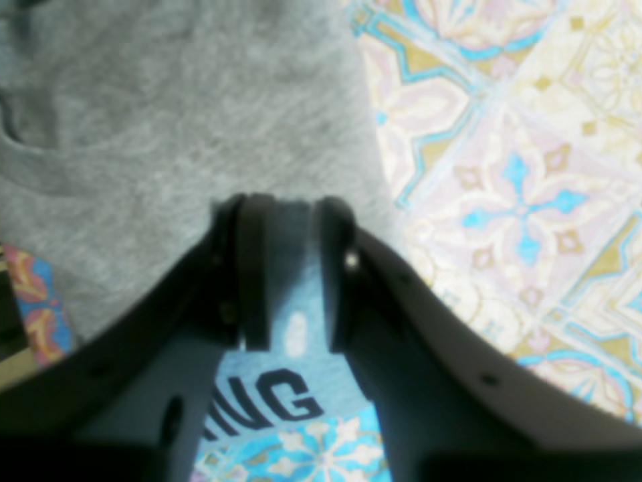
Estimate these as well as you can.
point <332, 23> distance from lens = 17 centimetres
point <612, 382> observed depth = 21 centimetres
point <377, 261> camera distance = 9 centimetres
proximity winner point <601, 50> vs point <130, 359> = point <130, 359>
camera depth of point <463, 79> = 19 centimetres
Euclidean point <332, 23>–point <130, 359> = 17 centimetres
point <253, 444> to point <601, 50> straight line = 28 centimetres
